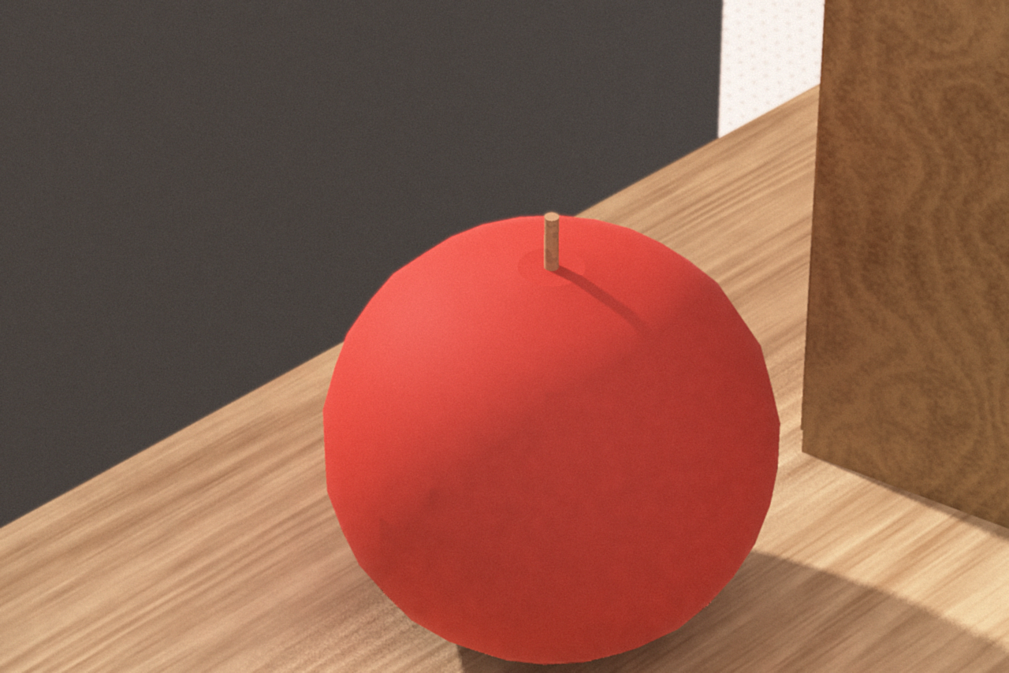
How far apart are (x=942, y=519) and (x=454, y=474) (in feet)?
0.384

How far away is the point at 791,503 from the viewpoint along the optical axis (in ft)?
2.197

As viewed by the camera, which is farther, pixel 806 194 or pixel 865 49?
pixel 806 194

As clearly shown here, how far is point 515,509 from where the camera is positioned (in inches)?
23.17

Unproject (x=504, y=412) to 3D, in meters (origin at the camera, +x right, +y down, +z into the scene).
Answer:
(0.000, 0.012, 0.588)

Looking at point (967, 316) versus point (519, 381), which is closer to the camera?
point (519, 381)

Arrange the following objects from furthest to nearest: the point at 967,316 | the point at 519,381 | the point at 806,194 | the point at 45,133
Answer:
the point at 45,133 → the point at 806,194 → the point at 967,316 → the point at 519,381

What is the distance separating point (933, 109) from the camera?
0.623 meters

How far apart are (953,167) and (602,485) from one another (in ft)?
0.299

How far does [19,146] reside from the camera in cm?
99.0

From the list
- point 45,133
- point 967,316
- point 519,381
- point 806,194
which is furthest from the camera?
point 45,133

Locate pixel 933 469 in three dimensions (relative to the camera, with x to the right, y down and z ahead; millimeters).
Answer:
(79, 25, 666)

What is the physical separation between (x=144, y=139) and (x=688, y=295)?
1.441 feet

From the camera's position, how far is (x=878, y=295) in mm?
652

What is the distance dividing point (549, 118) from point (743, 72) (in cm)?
106.7

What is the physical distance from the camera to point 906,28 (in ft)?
2.026

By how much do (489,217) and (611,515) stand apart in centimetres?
56.5

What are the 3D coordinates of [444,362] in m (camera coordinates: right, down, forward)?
(-0.010, 0.004, 0.594)

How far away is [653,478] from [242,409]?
0.420ft

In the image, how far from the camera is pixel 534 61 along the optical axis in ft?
3.714

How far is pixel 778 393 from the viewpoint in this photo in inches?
27.45

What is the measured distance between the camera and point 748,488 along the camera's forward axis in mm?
605
